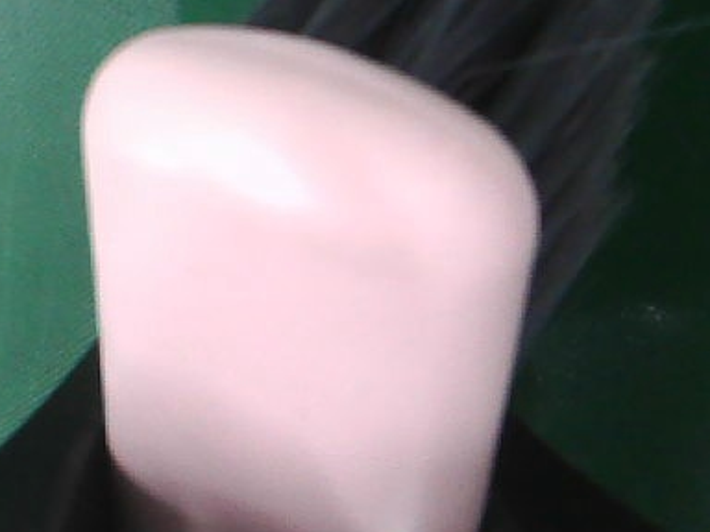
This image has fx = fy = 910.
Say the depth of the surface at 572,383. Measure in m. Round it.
0.14 m.
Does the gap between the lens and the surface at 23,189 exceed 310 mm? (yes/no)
No.
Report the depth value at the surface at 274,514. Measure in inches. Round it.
3 in.
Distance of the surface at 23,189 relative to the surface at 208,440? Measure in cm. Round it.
9 cm.
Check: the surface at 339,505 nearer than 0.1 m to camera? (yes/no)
Yes.
